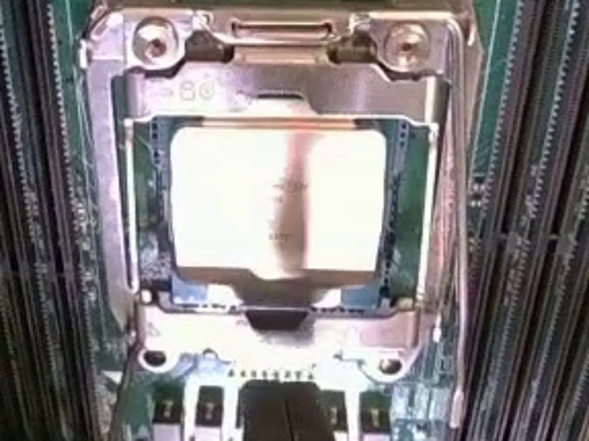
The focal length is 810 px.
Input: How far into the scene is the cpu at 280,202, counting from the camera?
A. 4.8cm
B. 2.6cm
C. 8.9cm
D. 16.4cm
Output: D. 16.4cm
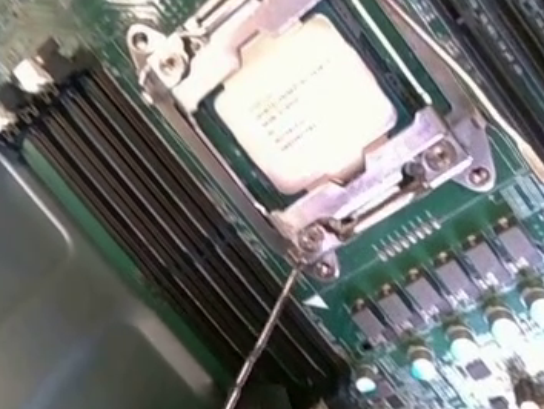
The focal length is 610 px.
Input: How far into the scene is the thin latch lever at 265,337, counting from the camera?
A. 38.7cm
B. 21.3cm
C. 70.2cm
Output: B. 21.3cm
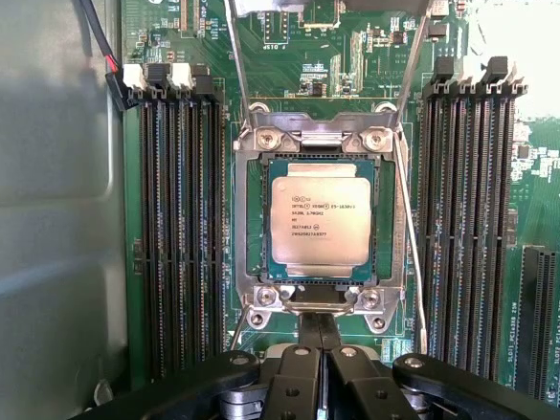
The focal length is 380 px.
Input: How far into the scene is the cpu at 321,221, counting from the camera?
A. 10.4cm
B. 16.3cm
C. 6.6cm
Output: B. 16.3cm
